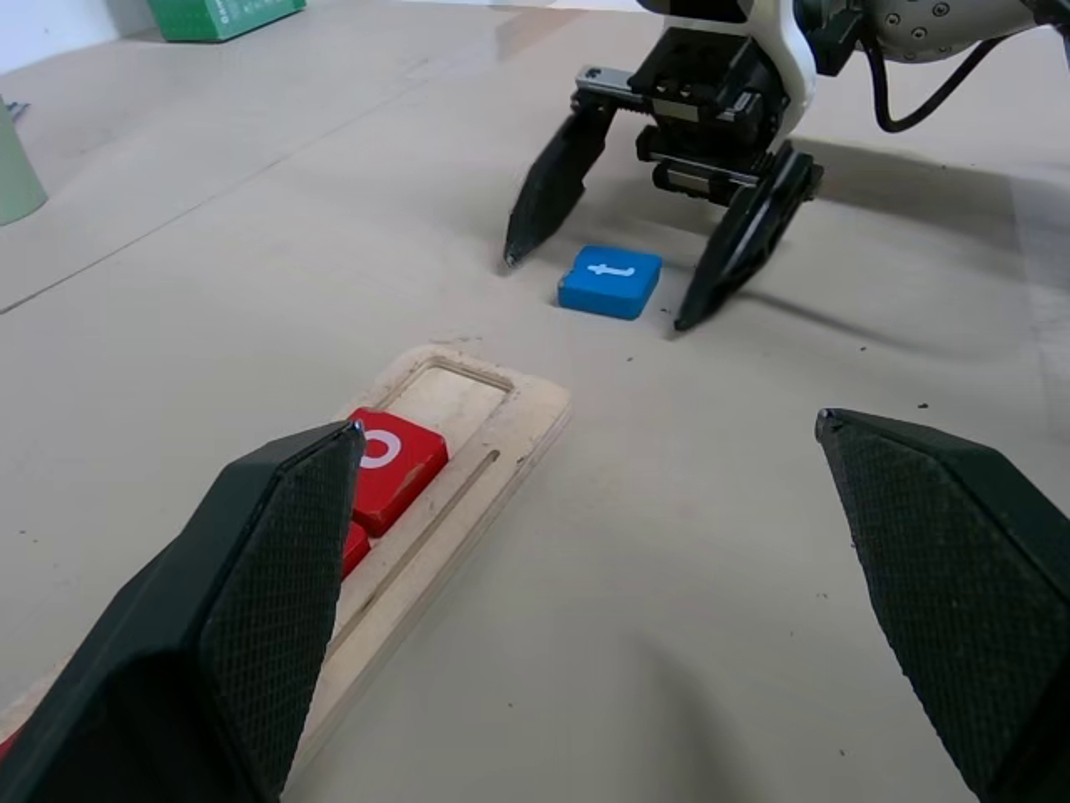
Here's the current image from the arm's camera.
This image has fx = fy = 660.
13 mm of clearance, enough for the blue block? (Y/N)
N
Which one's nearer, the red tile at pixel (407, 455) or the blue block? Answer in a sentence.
The red tile is nearer the lens.
